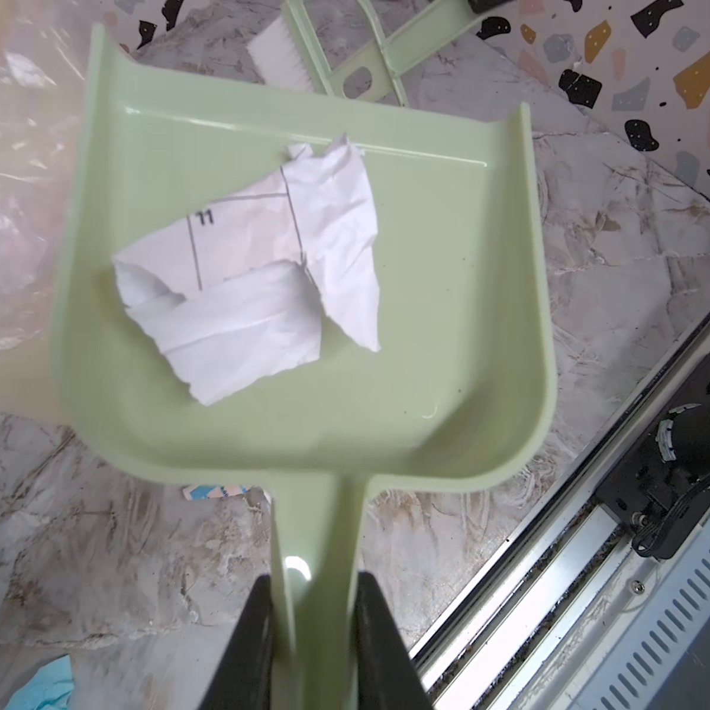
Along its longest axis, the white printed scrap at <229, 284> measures 0.074 metres.
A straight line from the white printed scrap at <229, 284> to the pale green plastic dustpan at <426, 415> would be 0.068 metres long.
